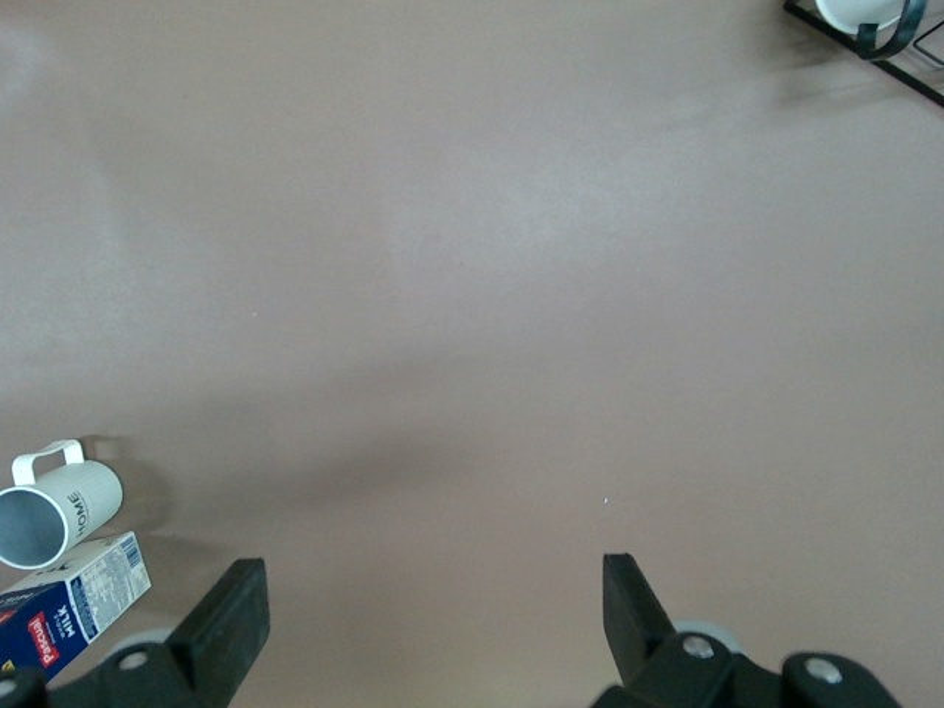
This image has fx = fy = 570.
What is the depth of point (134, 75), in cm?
57.7
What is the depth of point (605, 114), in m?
0.585
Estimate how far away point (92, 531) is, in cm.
59.3
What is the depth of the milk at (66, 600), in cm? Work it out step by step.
True span ≈ 8.1 cm
Opposite edges: (49, 571), (92, 643)
Apparent span = √((92 - 49)² + (643 - 571)²) = 84 px
Distance from the camera = focal length × true span / apparent span = 570 × 8.1 / 84 = 55.0 cm
